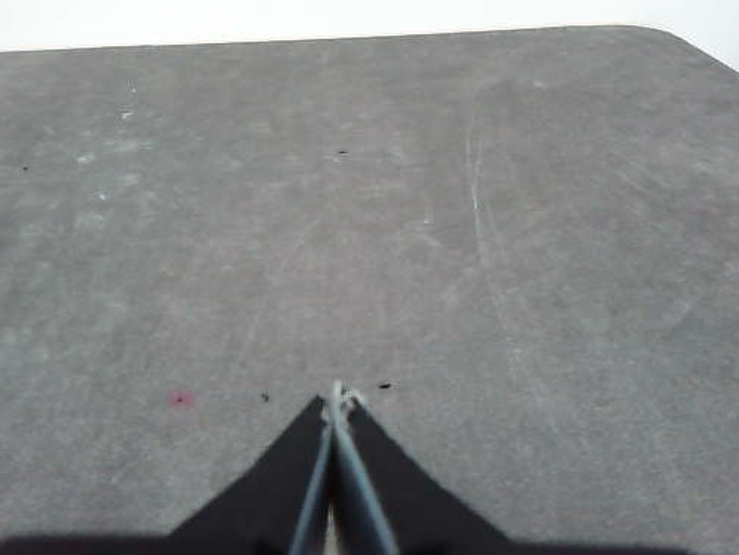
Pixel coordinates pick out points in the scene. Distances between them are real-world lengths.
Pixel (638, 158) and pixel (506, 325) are 8.8 inches apart.
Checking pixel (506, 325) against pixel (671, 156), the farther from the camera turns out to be pixel (671, 156).
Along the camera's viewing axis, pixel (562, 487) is 10.0 inches out.
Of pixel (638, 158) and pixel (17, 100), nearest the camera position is pixel (638, 158).
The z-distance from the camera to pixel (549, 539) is 9.3 inches.
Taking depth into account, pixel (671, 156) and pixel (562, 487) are 12.3 inches apart.
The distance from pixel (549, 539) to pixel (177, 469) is 5.5 inches.
